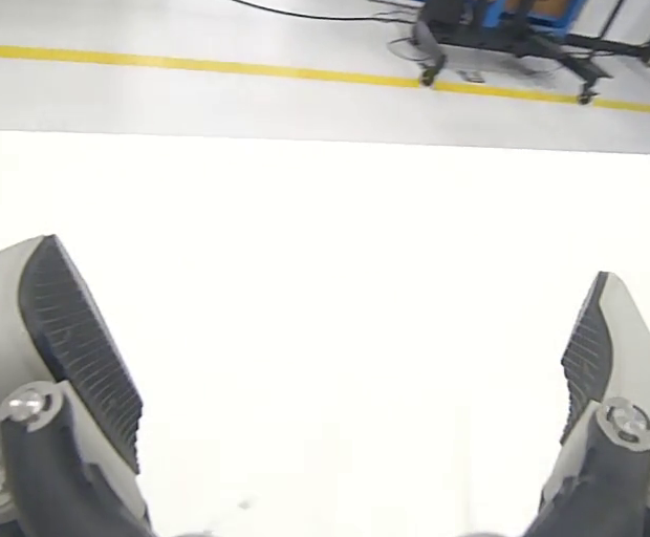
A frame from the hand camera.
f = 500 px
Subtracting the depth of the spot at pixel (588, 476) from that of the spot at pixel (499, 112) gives two thousand two hundred six millimetres.
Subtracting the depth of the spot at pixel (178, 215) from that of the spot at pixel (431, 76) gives one thousand eight hundred forty-five millimetres.
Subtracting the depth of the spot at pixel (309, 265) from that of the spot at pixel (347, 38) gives two thousand one hundred ten millimetres.
